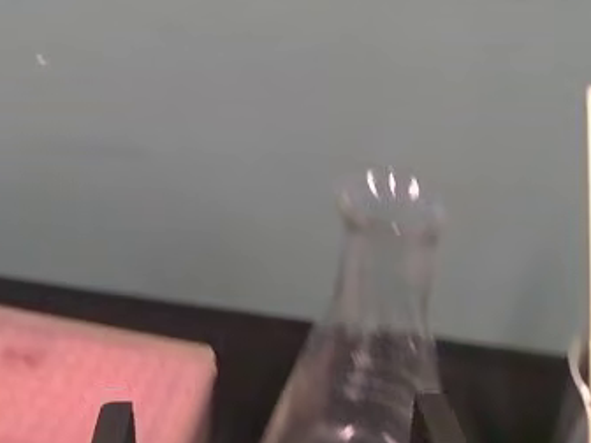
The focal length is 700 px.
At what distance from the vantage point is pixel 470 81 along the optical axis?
596 mm

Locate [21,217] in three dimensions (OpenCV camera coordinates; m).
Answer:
(-0.293, -0.005, 0.719)

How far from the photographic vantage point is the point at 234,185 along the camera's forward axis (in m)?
0.671

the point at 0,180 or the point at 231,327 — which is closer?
the point at 231,327

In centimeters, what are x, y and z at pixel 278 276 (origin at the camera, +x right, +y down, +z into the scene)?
(-1.8, 5.6, 71.7)

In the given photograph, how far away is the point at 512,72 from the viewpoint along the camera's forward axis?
1.929ft

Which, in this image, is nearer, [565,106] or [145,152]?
[565,106]

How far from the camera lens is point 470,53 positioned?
584 millimetres

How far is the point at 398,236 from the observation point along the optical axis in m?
0.224

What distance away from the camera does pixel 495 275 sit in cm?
68.5

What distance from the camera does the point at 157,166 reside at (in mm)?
670

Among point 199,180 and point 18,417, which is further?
point 199,180

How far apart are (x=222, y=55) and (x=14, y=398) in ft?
1.319

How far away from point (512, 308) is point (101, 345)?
0.494 metres

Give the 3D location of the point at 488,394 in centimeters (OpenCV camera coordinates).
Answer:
(9.9, 8.9, 37.4)

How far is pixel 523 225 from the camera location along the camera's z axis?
656 mm

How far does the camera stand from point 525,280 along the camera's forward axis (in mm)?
683

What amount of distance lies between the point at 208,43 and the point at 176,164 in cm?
12.7

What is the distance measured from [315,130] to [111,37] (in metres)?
0.205

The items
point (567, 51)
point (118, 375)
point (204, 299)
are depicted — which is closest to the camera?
point (118, 375)

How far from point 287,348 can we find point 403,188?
17.1cm

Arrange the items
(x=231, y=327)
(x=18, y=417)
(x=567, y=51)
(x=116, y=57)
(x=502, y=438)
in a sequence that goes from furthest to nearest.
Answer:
1. (x=116, y=57)
2. (x=567, y=51)
3. (x=231, y=327)
4. (x=502, y=438)
5. (x=18, y=417)

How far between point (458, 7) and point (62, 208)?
0.433 meters
